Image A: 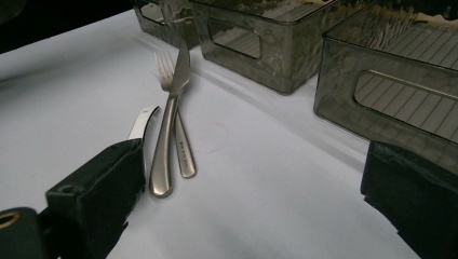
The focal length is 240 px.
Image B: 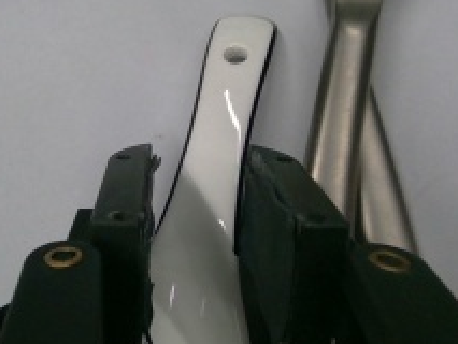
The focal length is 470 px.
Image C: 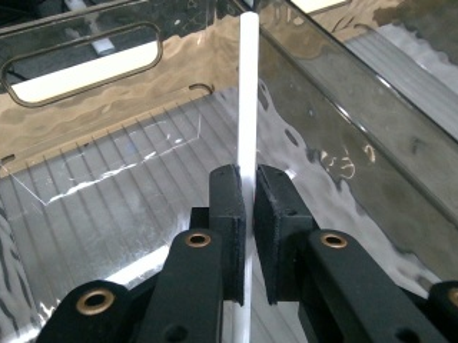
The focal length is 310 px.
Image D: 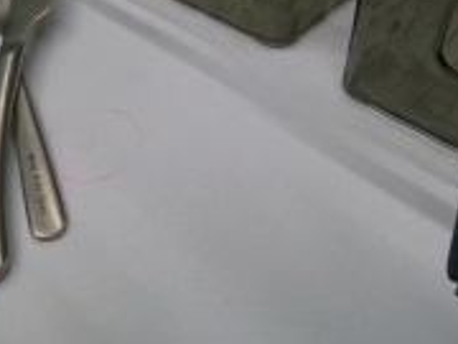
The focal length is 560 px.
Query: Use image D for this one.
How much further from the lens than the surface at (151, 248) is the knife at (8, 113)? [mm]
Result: 30 millimetres
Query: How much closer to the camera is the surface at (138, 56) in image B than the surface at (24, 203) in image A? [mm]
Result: 63 millimetres
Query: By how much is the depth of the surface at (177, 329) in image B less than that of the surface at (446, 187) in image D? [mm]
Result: 118 millimetres
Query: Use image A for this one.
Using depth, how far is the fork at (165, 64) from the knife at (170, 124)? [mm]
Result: 142 millimetres
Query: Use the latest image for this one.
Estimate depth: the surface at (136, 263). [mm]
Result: 179 millimetres
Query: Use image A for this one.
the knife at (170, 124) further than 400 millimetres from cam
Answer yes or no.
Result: no
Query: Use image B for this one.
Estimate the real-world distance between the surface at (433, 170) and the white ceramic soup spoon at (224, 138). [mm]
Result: 55 millimetres
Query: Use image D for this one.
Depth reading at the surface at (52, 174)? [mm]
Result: 200 millimetres
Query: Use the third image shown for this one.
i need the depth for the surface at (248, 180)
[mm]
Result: 109 millimetres
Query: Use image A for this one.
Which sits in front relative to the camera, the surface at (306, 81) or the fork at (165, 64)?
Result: the surface at (306, 81)
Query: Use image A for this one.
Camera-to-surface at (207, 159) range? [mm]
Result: 201 millimetres
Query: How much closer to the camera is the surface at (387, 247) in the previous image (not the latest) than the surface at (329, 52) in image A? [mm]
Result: 35 millimetres
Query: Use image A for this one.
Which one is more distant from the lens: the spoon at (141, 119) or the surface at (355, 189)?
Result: the spoon at (141, 119)
